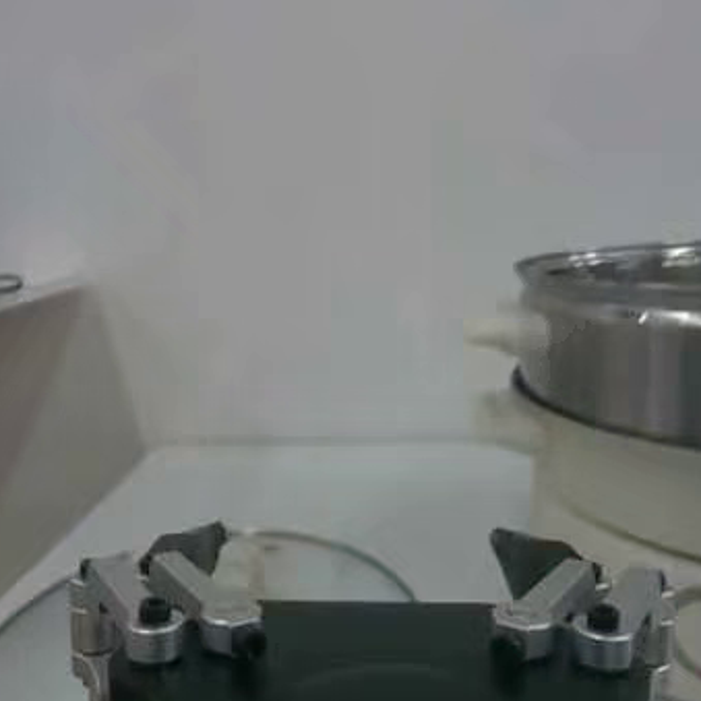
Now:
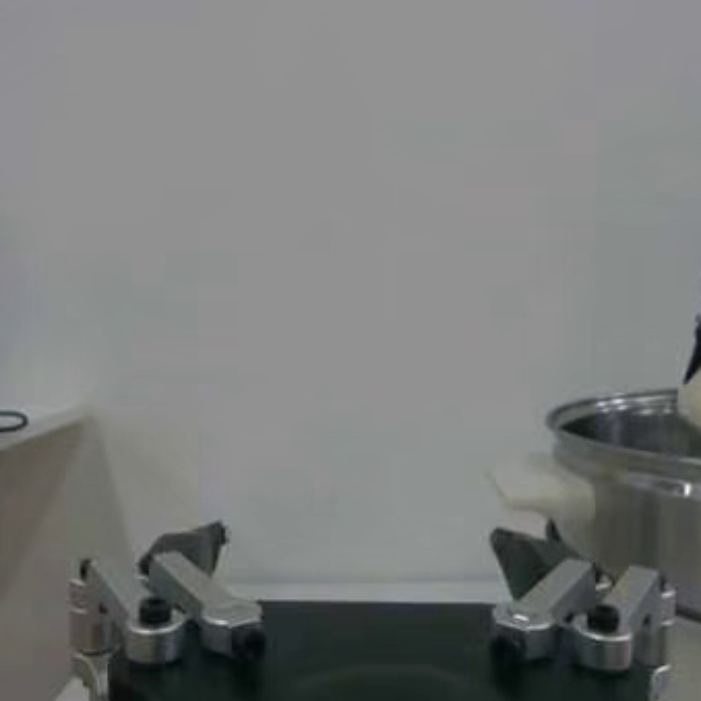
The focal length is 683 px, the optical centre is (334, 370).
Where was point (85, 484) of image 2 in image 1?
[88, 353]
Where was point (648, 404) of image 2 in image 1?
[622, 258]
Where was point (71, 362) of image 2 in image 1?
[68, 232]
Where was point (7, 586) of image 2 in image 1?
[20, 450]
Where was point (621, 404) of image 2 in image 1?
[594, 258]
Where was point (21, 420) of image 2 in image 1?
[16, 283]
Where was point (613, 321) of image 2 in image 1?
[608, 184]
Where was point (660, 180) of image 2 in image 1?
[666, 32]
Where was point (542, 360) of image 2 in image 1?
[535, 225]
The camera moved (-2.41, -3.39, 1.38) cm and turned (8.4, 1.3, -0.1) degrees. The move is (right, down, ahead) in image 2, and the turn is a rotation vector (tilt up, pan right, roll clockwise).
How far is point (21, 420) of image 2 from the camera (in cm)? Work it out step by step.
In image 1: (16, 283)
Lens distortion: small
Without the rotation = (16, 283) rotated by (-8.4, -1.3, 0.1) degrees = (0, 383)
Disparity in y = 383 − 420 = -37 px
Pixels from centre = 383 − 370 = 13 px
Depth = (focal length × move down − pixels from centre × move ahead) / disparity = (683 × (-3.39) − 13 × 1.38) / (-37) = (-2315.37 − 17.94) / (-37) = -2333.31 / (-37) = 63.1 cm
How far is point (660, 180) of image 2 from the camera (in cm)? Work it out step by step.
In image 1: (666, 32)
Lens distortion: small
Without the rotation = (666, 32) rotated by (-8.4, -1.3, 0.1) degrees = (629, 152)
Disparity in x = 629 − 660 = -31 px
Pixels from centre = 629 − 334 = 295 px
Depth = (focal length × move right − pixels from centre × move ahead) / disparity = (683 × (-2.41) − 295 × 1.38) / (-31) = (-1646.03 − 407.1) / (-31) = -2053.13 / (-31) = 66.2 cm
